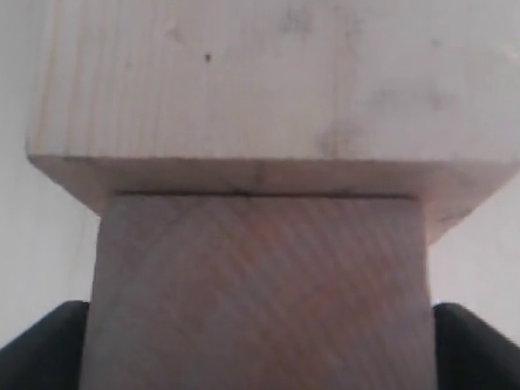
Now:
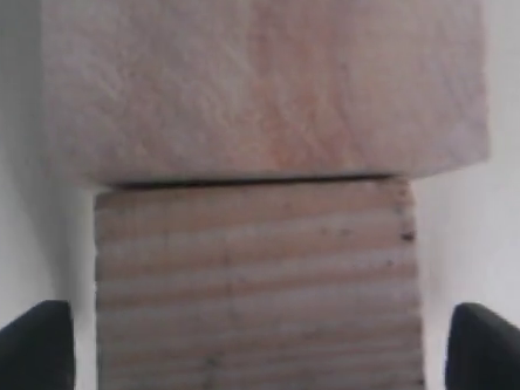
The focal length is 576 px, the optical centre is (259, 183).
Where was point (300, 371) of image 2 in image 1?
out of view
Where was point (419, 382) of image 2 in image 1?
moved
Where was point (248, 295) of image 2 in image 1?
out of view
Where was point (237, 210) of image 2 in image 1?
out of view
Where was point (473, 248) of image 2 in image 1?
out of view
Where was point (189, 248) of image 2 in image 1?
out of view
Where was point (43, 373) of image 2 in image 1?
on the gripper
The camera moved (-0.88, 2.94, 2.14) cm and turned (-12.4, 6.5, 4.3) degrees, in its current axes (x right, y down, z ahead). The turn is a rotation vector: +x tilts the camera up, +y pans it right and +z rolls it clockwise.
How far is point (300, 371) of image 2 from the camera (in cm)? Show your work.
Same point in image 1: out of view, so can't triangulate
Estimated depth ≈ 8.7 cm
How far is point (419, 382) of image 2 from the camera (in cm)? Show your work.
Same point in image 1: it moved, so can't triangulate
Estimated depth ≈ 8.7 cm
